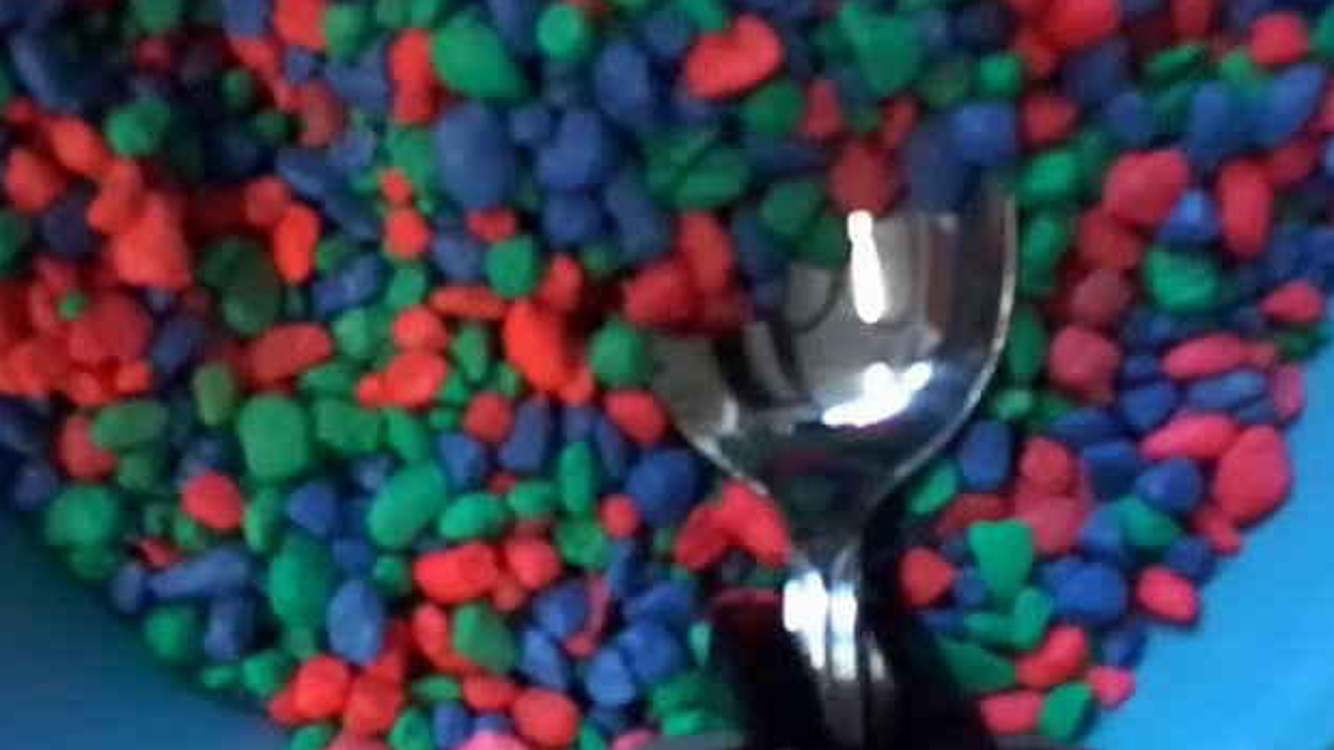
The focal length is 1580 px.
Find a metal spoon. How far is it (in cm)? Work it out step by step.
Location: (817, 397)
Endpoints: (660, 370), (922, 463)
Size in the image = sqrt((922 - 660)^2 + (463 - 370)^2) = 278 px
Physical size: about 2.9 cm
Distance = focal length * physical size / size in the image = 1580 * 2.9 / 278 = 16.5 cm
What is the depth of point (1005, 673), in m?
0.169
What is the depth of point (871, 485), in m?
0.164
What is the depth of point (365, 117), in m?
0.163
